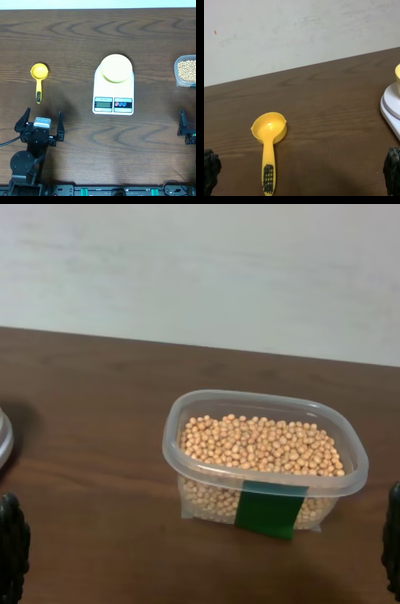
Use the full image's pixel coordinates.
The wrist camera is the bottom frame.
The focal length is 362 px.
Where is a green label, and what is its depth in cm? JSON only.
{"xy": [271, 508], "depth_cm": 27.3}
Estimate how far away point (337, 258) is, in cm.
55.1
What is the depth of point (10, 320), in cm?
60.5
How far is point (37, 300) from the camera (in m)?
0.587
